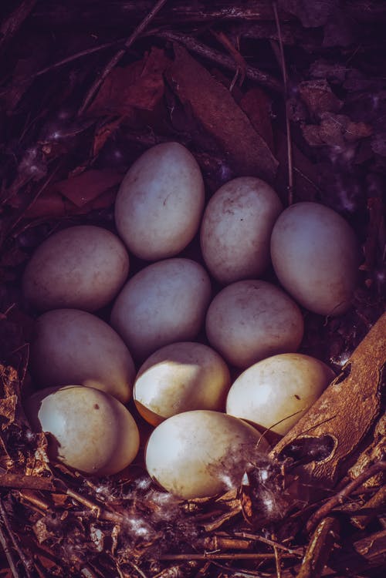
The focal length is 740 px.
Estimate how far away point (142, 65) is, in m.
0.440
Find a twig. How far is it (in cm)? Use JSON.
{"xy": [221, 556], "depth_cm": 32.2}
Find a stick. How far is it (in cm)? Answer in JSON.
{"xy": [220, 59], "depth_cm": 43.9}
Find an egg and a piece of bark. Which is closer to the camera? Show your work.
Egg: at (201, 452), depth ≈ 35.7 cm
Piece of bark: at (221, 117), depth ≈ 45.2 cm
Compare the depths: 35.7 < 45.2
Closer to the camera: egg
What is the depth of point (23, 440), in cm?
36.2
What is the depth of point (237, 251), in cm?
44.1
